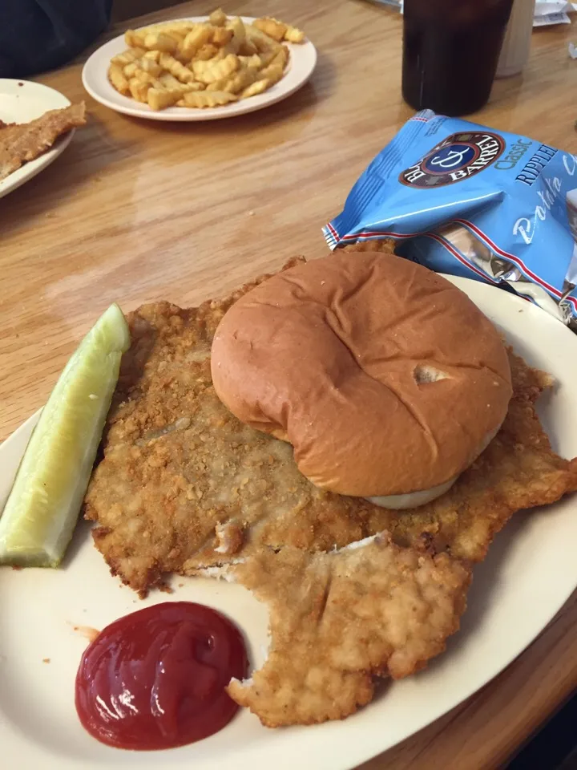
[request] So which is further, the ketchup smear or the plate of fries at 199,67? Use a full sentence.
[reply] Between the ketchup smear and the plate of fries at 199,67, the object deeper in the scene is the plate of fries.
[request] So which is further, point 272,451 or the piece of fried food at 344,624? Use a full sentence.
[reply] Between point 272,451 and the piece of fried food at 344,624, the object deeper in the scene is point 272,451.
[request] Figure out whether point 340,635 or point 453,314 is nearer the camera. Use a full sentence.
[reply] When point 453,314 and point 340,635 are compared by distance to the camera, the closer is point 340,635.
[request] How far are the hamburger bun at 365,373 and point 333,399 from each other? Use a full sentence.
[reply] Between the hamburger bun at 365,373 and point 333,399, the distance is 0.9 inches.
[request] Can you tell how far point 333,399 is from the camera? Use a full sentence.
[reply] The camera sees point 333,399 at a depth of 14.8 inches.
